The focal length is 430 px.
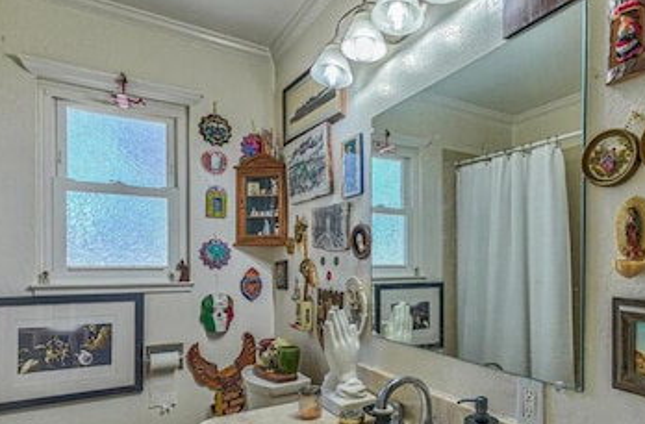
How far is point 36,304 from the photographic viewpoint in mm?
1983

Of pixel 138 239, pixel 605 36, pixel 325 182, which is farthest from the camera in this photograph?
pixel 138 239

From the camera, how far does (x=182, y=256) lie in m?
2.22

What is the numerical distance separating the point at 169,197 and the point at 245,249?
1.36 ft

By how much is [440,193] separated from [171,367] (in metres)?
1.58

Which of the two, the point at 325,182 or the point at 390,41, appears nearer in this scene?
the point at 390,41

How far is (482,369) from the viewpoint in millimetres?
972

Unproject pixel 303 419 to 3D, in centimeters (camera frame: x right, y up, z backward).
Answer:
(-5, -65, -128)

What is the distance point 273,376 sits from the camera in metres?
1.82

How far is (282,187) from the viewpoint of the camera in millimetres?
2280

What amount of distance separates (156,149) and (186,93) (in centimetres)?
30

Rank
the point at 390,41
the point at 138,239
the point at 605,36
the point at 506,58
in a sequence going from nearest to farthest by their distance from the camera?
the point at 605,36, the point at 506,58, the point at 390,41, the point at 138,239

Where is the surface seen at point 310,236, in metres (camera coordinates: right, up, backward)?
(-0.03, -0.12, -1.97)

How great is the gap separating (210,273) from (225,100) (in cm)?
87

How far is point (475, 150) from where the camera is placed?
1075 millimetres

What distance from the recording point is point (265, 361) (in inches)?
74.3

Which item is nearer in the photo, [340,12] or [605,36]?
[605,36]

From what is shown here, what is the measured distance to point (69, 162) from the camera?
214 centimetres

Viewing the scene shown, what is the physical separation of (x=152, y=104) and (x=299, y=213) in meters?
0.84

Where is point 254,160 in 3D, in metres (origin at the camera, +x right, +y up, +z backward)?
(-0.30, 0.23, -2.33)

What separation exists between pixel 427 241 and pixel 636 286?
61cm

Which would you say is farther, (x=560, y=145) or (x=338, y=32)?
(x=338, y=32)

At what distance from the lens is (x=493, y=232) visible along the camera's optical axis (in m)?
1.00
